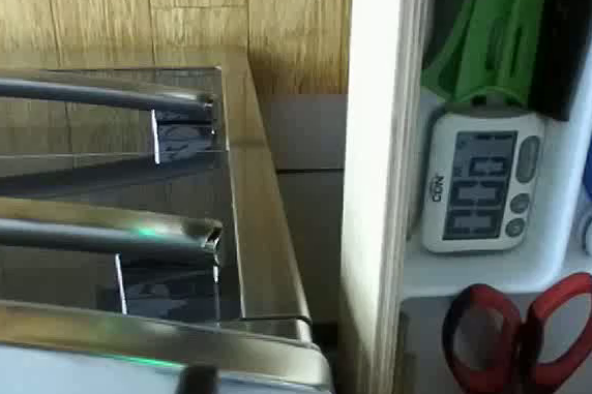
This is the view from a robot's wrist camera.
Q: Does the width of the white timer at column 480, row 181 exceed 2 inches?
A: yes
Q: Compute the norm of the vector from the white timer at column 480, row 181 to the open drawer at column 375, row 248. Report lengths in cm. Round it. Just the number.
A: 7
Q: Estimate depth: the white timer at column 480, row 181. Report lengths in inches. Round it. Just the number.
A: 16
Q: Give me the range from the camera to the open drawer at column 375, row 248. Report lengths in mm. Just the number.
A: 409
